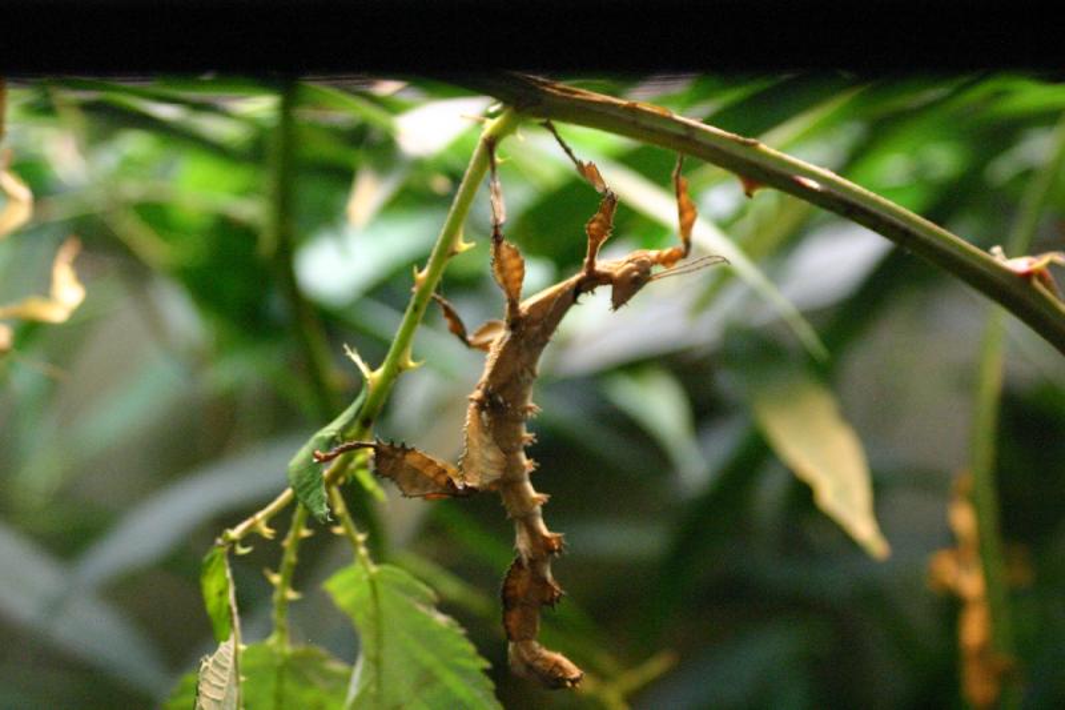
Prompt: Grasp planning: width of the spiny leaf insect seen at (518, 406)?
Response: 4.7 centimeters

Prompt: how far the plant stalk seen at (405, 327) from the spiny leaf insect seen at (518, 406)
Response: 3.6 centimeters

